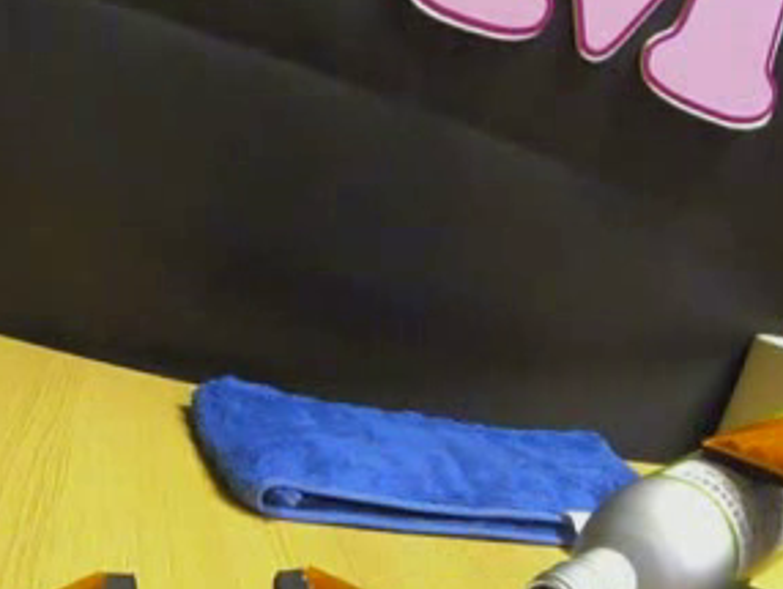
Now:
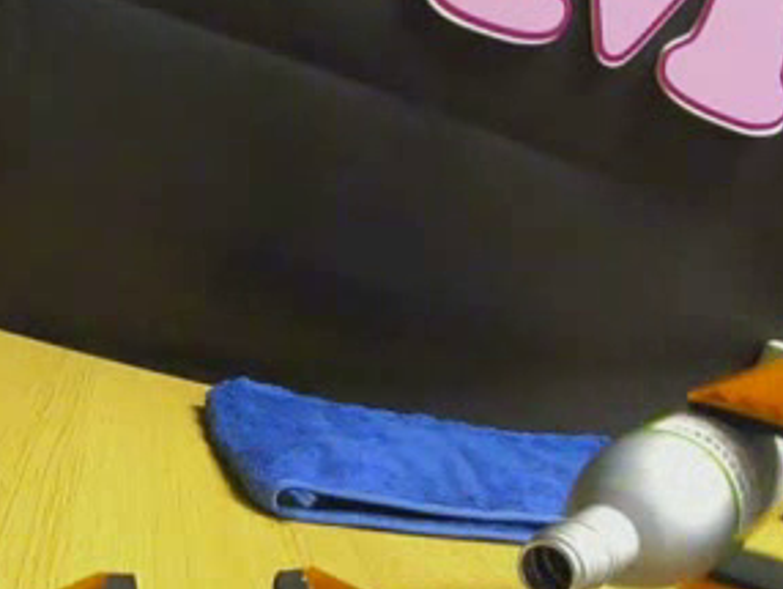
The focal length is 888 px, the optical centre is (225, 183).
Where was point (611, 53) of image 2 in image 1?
[595, 48]
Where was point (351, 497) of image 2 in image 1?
[338, 495]
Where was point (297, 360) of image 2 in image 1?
[282, 358]
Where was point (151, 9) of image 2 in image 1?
[132, 8]
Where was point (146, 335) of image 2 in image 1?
[130, 335]
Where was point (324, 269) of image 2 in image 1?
[309, 267]
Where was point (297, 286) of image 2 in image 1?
[281, 284]
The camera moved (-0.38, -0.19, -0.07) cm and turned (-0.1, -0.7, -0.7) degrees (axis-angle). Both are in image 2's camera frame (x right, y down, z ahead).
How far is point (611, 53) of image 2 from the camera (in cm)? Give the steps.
In image 1: (595, 48)
Lens distortion: too large to triangulate
Estimated depth ≈ 63.4 cm
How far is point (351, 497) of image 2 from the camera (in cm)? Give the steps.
In image 1: (338, 495)
Lens distortion: too large to triangulate
Estimated depth ≈ 44.9 cm
